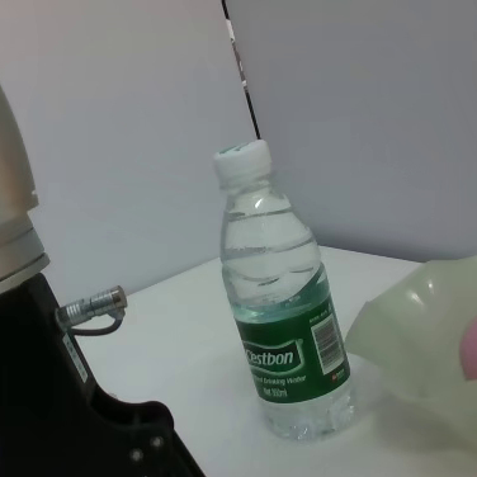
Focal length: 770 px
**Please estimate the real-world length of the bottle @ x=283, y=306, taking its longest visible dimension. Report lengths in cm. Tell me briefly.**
I make the bottle @ x=283, y=306 about 17.7 centimeters.

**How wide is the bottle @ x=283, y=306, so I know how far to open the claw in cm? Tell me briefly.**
5.8 centimeters or so.

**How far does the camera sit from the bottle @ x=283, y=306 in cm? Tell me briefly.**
The camera is 43.2 centimeters from the bottle @ x=283, y=306.

